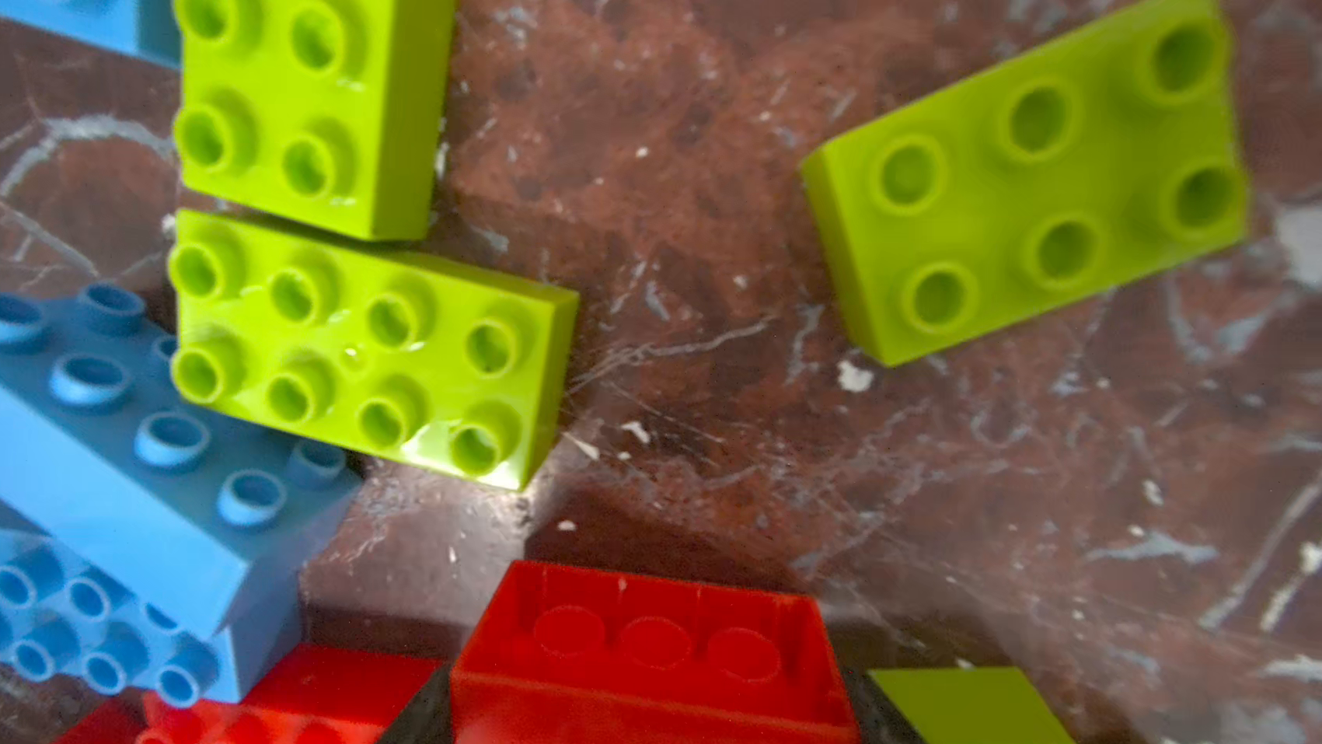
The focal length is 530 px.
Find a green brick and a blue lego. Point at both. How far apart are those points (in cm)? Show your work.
Green brick: pixel (398, 354), depth ≈ 8.6 cm
Blue lego: pixel (186, 497), depth ≈ 8.6 cm
Gap in the image plane ≈ 4.1 cm
Depth gap = 8.6 − 8.6 = 0.0 cm
Total distance = √(gap in the image plane² + depth gap²) = √(4.1² + 0.0²) = 4.1 cm
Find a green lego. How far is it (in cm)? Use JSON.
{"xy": [310, 5], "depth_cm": 7.2}
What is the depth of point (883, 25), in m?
0.084
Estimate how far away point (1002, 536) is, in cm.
10.3
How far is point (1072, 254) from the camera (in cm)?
7.1
